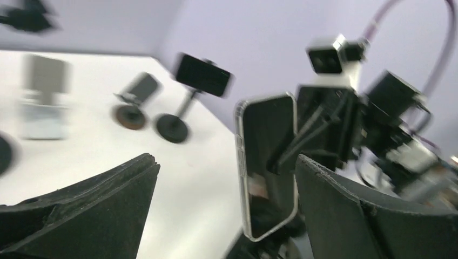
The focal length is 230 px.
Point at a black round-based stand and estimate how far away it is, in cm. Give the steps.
Position in the image: (129, 116)
Edges: (115, 117), (145, 117)
Apparent size = 145 - 115 = 30 px
Actual size ≈ 8.0 cm
Distance from the camera = focal length * actual size / apparent size = 230 * 8.0 / 30 = 61.3 cm
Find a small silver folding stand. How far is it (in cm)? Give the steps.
Position in the image: (43, 117)
Edges: (43, 139), (44, 57)
Apparent size = sqrt((44 - 43)^2 + (139 - 57)^2) = 82 px
Actual size ≈ 15.5 cm
Distance from the camera = focal length * actual size / apparent size = 230 * 15.5 / 82 = 43.5 cm
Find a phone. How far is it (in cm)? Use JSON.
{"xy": [266, 116], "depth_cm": 22.1}
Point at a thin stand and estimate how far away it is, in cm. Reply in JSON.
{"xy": [170, 126], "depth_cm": 68.4}
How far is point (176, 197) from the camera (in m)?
0.535
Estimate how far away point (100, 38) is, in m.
0.741
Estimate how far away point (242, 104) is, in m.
0.204
